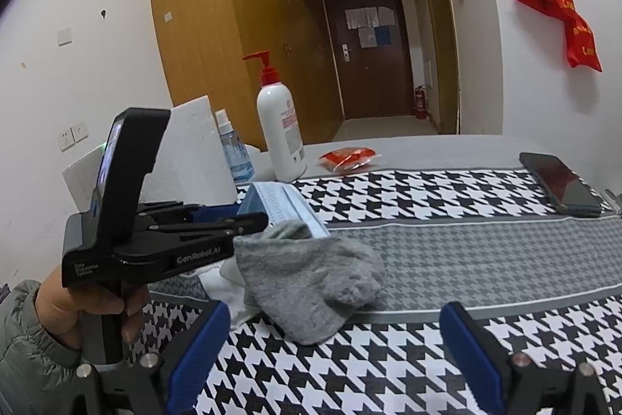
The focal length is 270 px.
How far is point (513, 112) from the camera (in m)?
0.984
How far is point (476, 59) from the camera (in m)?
1.173
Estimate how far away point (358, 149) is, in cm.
37.6
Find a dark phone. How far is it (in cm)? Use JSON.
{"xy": [549, 175], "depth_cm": 27.1}
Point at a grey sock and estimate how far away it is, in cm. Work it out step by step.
Pixel: (307, 284)
Edges: (266, 314), (332, 236)
Size in the image = √((332 - 266)² + (314 - 236)²) = 102 px
True size ≈ 6.9 cm
Depth = focal length × true size / size in the image = 270 × 6.9 / 102 = 18.3 cm
